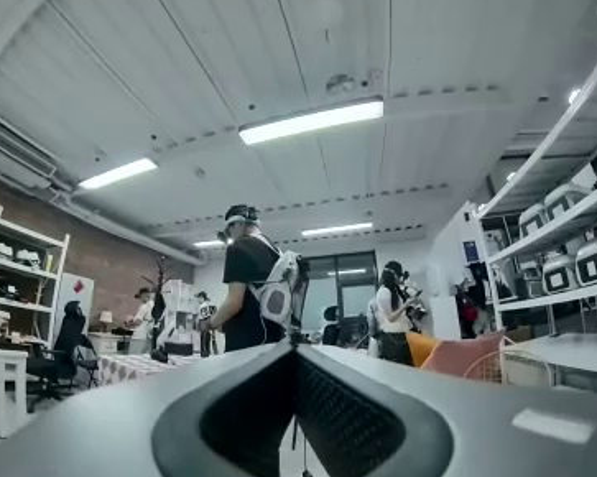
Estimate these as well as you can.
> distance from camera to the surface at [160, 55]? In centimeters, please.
141.6 centimeters
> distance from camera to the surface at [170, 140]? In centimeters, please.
234.6 centimeters
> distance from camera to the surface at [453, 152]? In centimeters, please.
275.3 centimeters
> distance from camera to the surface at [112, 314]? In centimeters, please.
359.3 centimeters
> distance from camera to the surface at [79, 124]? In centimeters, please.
185.7 centimeters
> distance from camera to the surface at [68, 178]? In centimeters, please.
267.6 centimeters
